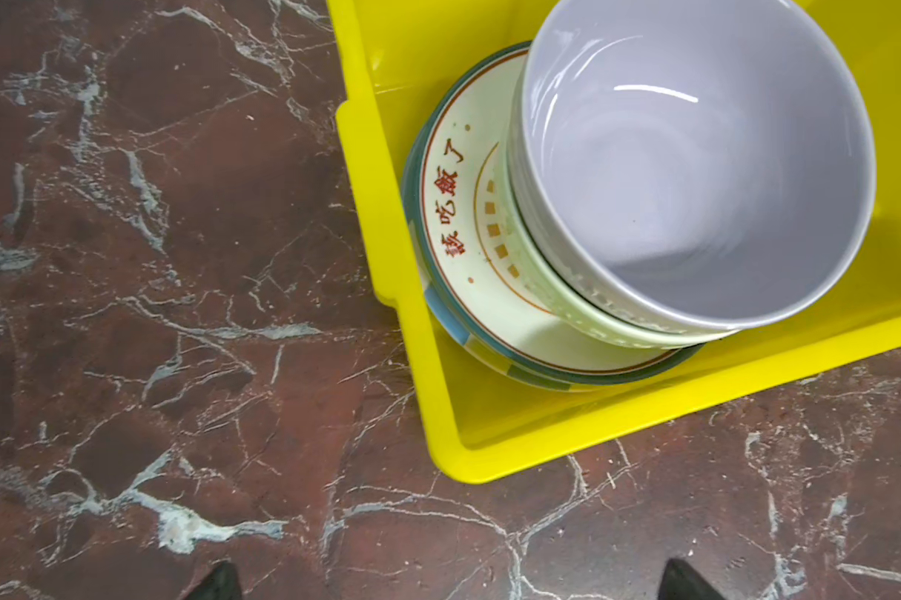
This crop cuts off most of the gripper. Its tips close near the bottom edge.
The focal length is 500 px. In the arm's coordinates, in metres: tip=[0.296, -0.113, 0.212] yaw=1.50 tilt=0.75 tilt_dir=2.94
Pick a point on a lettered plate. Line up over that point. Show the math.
Lettered plate: at (463, 218)
Where the gripper would land: (403, 495)
Offset right in the picture ≈ 0.032 m
Offset up in the picture ≈ 0.146 m
Picture right, in the arm's axes = (cos(yaw), sin(yaw)) = (cos(1.50), sin(1.50)) = (0.071, 0.997)
Picture up, in the arm's axes = (-sin(yaw), cos(yaw)) = (-0.997, 0.071)
Move = offset right × picture right + offset up × picture up = 0.032 × (0.071, 0.997) + 0.146 × (-0.997, 0.071) = (-0.143, 0.042) m
Target = tip + move = (0.296, -0.113) + (-0.143, 0.042) = (0.153, -0.071) m
Distance to move = √((-0.143)² + 0.042²) = 0.149 m
Lined up before the move (within 0.02 m)? 0.149 ≥ 0.02, so no
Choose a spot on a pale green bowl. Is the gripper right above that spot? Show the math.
Pale green bowl: at (550, 290)
Where the gripper would land: (403, 495)
Offset right in the picture ≈ 0.061 m
Offset up in the picture ≈ 0.088 m
Picture right, in the arm's axes = (cos(yaw), sin(yaw)) = (cos(1.50), sin(1.50)) = (0.071, 0.997)
Picture up, in the arm's axes = (-sin(yaw), cos(yaw)) = (-0.997, 0.071)
Move = offset right × picture right + offset up × picture up = 0.061 × (0.071, 0.997) + 0.088 × (-0.997, 0.071) = (-0.083, 0.067) m
Target = tip + move = (0.296, -0.113) + (-0.083, 0.067) = (0.213, -0.046) m
Distance to move = √((-0.083)² + 0.067²) = 0.107 m
Lined up (within 0.02 m)? 0.107 ≥ 0.02, so no
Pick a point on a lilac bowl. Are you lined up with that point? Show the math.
Lilac bowl: at (695, 164)
Where the gripper would land: (403, 495)
Offset right in the picture ≈ 0.146 m
Offset up in the picture ≈ 0.156 m
Picture right, in the arm's axes = (cos(yaw), sin(yaw)) = (cos(1.50), sin(1.50)) = (0.071, 0.997)
Picture up, in the arm's axes = (-sin(yaw), cos(yaw)) = (-0.997, 0.071)
Move = offset right × picture right + offset up × picture up = 0.146 × (0.071, 0.997) + 0.156 × (-0.997, 0.071) = (-0.145, 0.157) m
Target = tip + move = (0.296, -0.113) + (-0.145, 0.157) = (0.151, 0.044) m
Distance to move = √((-0.145)² + 0.157²) = 0.214 m
Lined up (within 0.02 m)? 0.214 ≥ 0.02, so no
